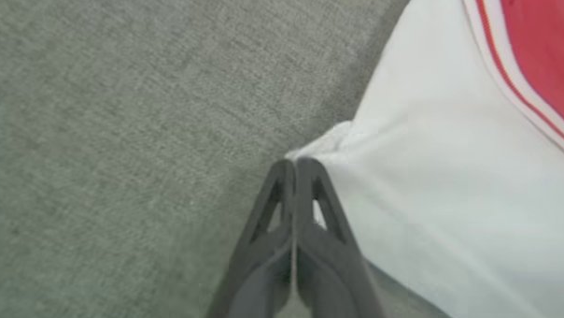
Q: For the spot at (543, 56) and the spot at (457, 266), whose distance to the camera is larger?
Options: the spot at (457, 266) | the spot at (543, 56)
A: the spot at (543, 56)
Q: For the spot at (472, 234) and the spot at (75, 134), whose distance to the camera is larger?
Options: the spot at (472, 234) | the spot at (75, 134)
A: the spot at (472, 234)
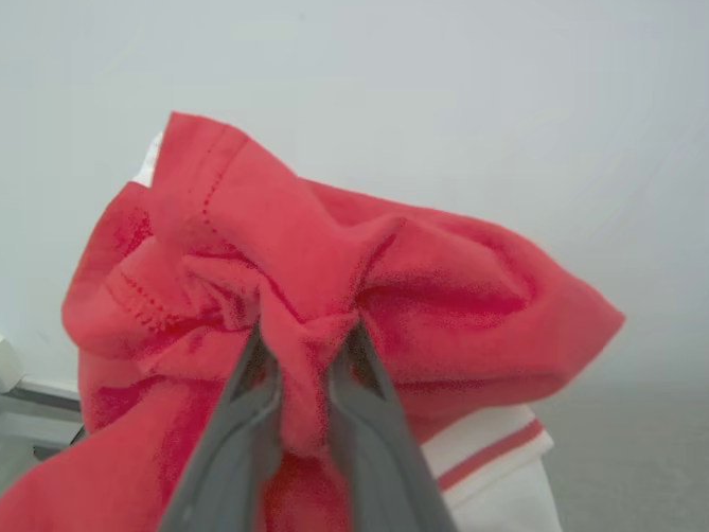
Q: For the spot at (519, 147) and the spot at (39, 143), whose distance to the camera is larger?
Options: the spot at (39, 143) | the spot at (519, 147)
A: the spot at (39, 143)
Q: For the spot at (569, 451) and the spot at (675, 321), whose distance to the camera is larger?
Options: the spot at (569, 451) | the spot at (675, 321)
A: the spot at (675, 321)
